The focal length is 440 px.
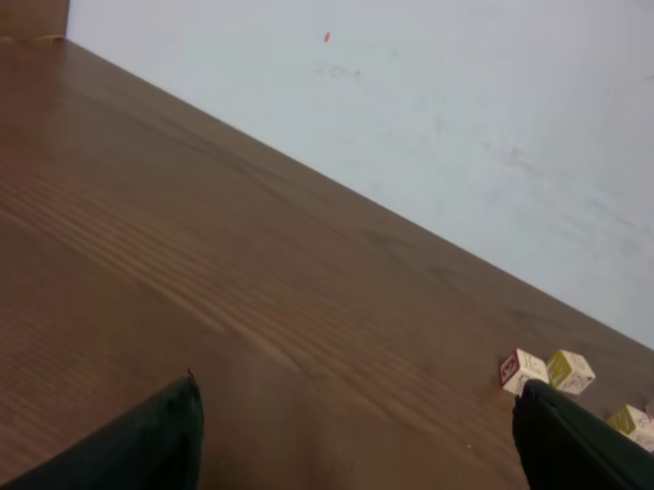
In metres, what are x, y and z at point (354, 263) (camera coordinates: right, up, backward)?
(0.031, -0.020, -0.472)

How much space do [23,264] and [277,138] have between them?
1.252ft

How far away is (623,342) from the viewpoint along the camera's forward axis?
1.887 ft

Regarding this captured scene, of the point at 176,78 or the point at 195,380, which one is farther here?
the point at 176,78

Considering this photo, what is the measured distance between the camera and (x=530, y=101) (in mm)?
511

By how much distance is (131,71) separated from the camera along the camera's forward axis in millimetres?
648

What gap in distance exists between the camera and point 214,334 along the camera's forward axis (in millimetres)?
321

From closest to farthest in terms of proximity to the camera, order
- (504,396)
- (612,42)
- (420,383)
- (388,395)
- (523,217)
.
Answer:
(388,395)
(420,383)
(504,396)
(612,42)
(523,217)

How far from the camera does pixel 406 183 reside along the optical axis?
23.57 inches

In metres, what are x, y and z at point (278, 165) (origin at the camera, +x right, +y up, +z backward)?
(-0.063, 0.106, -0.597)

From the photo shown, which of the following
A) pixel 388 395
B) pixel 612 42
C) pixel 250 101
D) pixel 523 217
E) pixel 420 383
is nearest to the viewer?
pixel 388 395

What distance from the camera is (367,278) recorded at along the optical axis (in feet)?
1.497

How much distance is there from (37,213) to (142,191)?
0.308ft

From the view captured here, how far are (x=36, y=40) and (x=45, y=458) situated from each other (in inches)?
23.46

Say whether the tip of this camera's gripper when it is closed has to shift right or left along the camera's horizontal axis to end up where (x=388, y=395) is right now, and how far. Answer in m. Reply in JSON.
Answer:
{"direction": "right", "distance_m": 0.042}

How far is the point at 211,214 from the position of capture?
1.448ft

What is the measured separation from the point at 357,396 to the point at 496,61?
414 mm

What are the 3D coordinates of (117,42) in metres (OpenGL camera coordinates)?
(-0.289, 0.282, -0.635)

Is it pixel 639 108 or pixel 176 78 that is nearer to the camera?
pixel 639 108

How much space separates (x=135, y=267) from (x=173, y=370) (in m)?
0.098

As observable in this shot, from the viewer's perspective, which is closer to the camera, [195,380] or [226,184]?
[195,380]

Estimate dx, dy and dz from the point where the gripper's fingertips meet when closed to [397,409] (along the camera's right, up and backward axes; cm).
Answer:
(4.7, -8.9, -23.2)

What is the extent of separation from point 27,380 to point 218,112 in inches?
18.41

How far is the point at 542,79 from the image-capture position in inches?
19.59

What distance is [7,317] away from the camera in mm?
272

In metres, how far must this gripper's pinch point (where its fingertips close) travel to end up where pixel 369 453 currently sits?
0.219

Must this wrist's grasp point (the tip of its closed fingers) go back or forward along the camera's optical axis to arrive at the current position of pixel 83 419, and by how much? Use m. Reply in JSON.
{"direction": "forward", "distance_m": 0.145}
